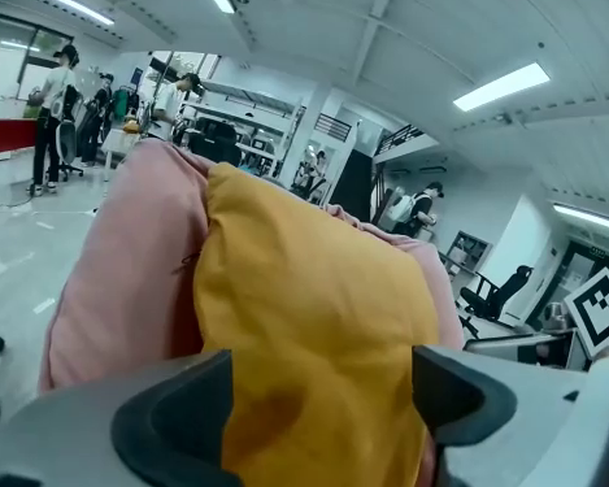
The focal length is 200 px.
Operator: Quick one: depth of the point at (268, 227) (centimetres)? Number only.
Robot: 17.3
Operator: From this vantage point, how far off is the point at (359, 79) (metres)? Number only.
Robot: 2.655
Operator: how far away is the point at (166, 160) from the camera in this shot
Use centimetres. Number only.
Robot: 21.3
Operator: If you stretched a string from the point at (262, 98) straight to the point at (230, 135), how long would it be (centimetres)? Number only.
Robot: 176.4
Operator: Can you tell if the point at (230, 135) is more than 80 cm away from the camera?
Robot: Yes
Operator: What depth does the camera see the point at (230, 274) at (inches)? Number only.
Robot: 5.8
